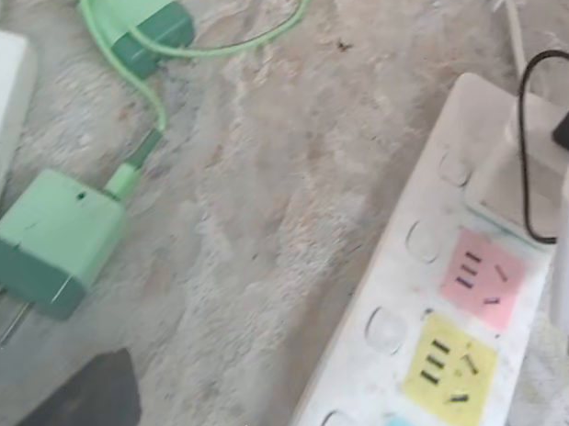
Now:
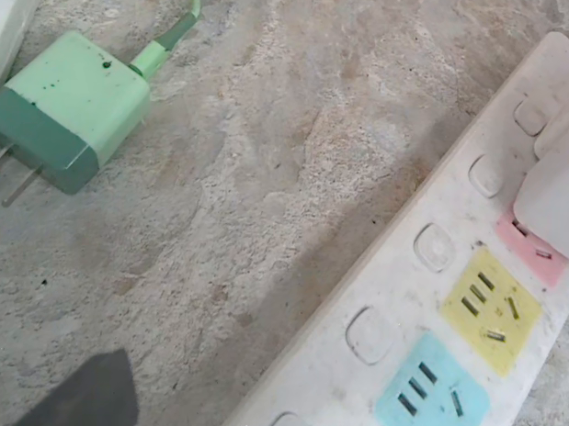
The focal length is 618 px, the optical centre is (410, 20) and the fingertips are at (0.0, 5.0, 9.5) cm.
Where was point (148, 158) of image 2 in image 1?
[131, 272]
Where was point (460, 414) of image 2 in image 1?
out of view
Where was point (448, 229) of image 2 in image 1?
[395, 307]
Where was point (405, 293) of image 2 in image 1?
[366, 386]
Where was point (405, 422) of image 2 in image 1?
out of view
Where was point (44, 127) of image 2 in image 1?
[29, 266]
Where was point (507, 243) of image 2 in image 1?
[455, 302]
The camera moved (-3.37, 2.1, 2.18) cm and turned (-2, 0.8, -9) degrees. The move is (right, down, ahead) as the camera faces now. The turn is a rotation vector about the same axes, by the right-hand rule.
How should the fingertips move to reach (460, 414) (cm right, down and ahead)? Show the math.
In image 1: out of view, so can't triangulate
Depth ≈ 22.8 cm
Right of the camera ≈ 1.9 cm
Down from the camera ≈ 13.6 cm
Offset = (right, down, depth) − fingertips = (1.9, 13.6, 22.8) − (0.0, 5.0, 9.5) = (1.9, 8.6, 13.3) cm
If I closed now, would that point be between the fingertips? no
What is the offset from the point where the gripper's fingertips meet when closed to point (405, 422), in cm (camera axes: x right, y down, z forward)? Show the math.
In image 1: out of view, so can't triangulate
Depth ≈ 22.1 cm
Right of the camera ≈ -0.1 cm
Down from the camera ≈ 13.4 cm
Offset = (right, down, depth) − fingertips = (-0.1, 13.4, 22.1) − (0.0, 5.0, 9.5) = (-0.1, 8.4, 12.6) cm
If I closed now, would that point be between the fingertips? no
